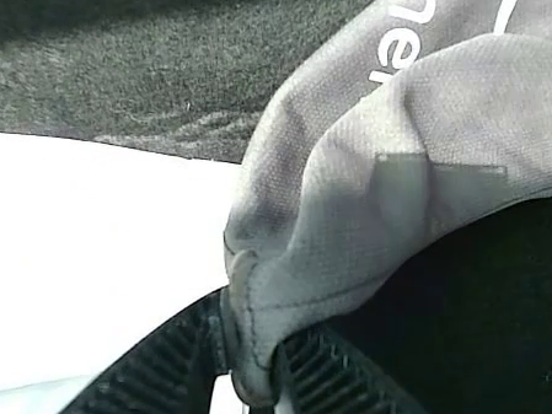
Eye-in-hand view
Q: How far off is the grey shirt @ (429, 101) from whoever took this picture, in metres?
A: 0.154 metres.
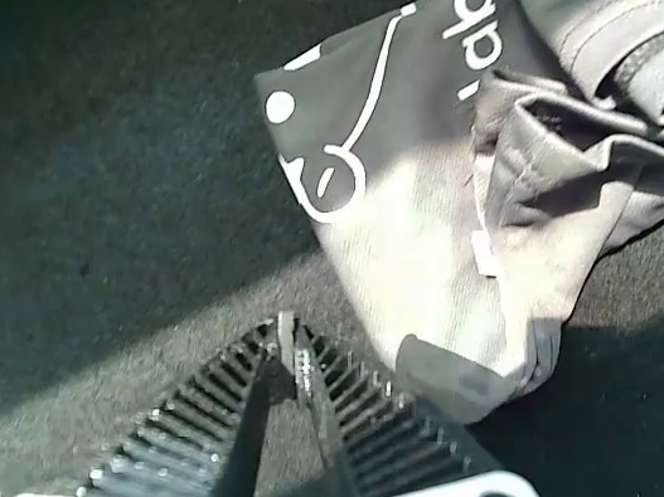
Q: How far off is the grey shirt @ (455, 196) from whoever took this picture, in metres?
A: 0.201 metres.
